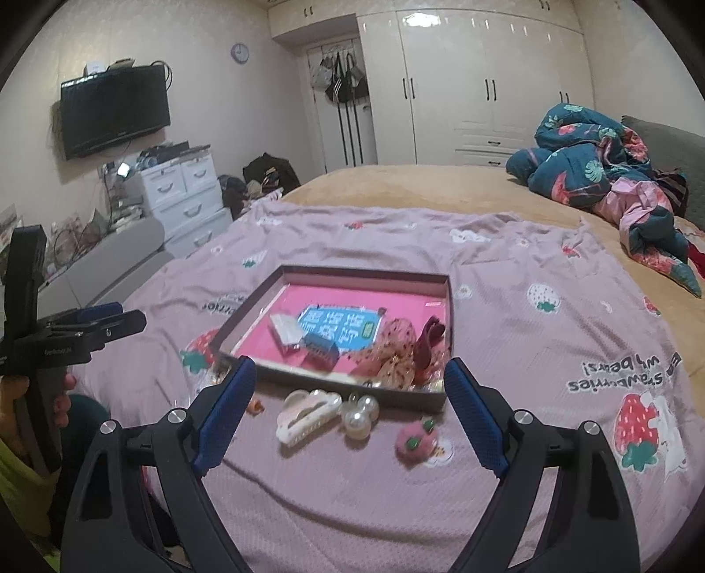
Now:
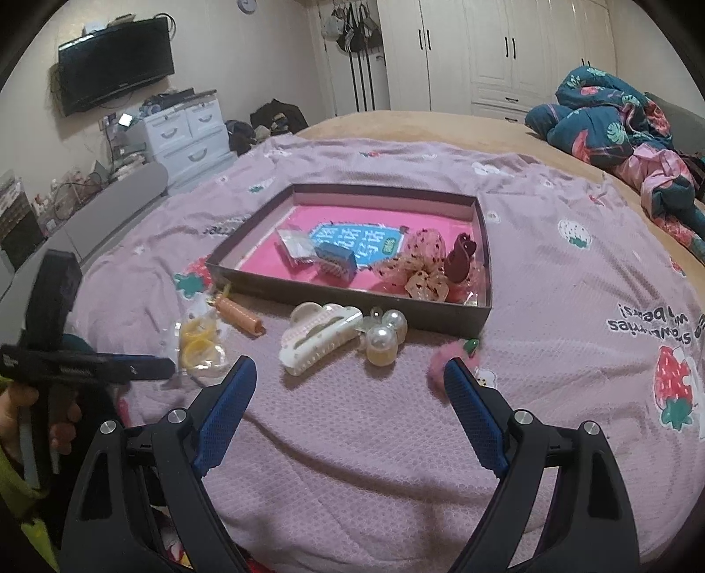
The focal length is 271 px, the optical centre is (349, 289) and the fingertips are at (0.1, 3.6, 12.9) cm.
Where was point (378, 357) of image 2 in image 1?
[355, 434]
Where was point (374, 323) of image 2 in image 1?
[351, 407]
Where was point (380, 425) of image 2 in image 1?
[357, 485]
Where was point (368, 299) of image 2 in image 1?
[346, 387]
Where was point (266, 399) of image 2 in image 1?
[267, 466]
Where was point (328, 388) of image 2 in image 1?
[315, 457]
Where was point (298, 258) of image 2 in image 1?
[289, 345]
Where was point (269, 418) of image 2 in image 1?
[270, 480]
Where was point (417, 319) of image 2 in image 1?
[387, 401]
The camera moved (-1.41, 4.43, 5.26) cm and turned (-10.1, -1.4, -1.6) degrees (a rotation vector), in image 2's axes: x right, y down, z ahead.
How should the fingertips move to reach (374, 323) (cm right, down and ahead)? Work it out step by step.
Match in image 1: (351, 407)
Lens distortion: too large to triangulate
Depth ≈ 21.5 cm
Right of the camera = (x - centre x) · depth / focal length = (374 - 349) · 21.5 / 271 = 2.0 cm
Down from the camera = (y - centre y) · depth / focal length = (323 - 289) · 21.5 / 271 = 2.7 cm
Offset = (right, down, depth) - fingertips = (2.0, 2.7, 21.5) - (0.1, 3.6, 12.9) = (1.9, -0.9, 8.6) cm
If I closed now, would that point be between the fingertips? no
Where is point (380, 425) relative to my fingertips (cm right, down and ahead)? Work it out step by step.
Match in image 1: (357, 485)
Lens distortion: too large to triangulate
Depth ≈ 17.5 cm
Right of the camera ≈ 2.2 cm
Down from the camera ≈ 9.7 cm
Offset = (right, down, depth) - fingertips = (2.2, 9.7, 17.5) - (0.1, 3.6, 12.9) = (2.1, 6.1, 4.6) cm
If I closed now, would that point be between the fingertips? no
